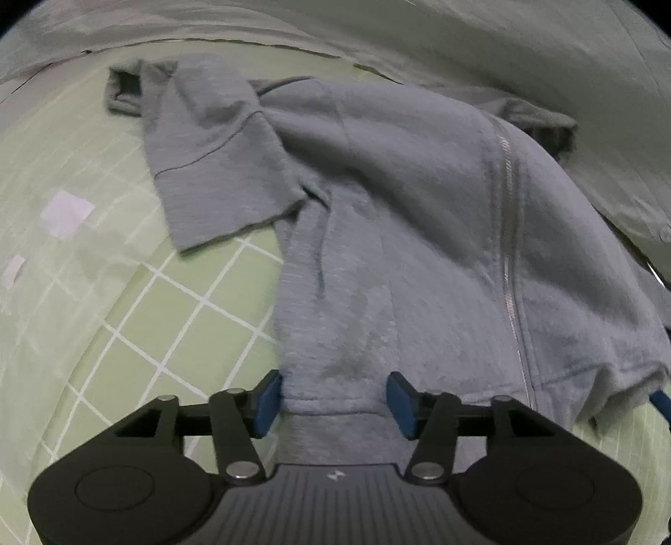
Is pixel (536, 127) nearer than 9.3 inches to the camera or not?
no
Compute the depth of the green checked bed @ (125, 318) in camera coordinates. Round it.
6 inches
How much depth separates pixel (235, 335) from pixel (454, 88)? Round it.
6 inches
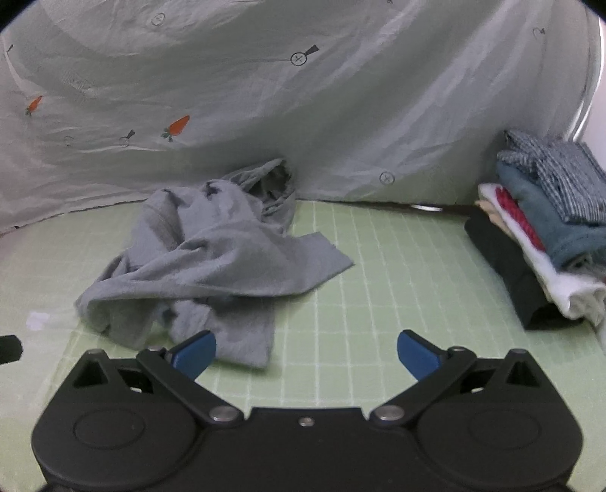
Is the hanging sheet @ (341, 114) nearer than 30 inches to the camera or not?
yes
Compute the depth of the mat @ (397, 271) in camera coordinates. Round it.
18 inches
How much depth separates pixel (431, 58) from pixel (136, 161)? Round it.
6 inches
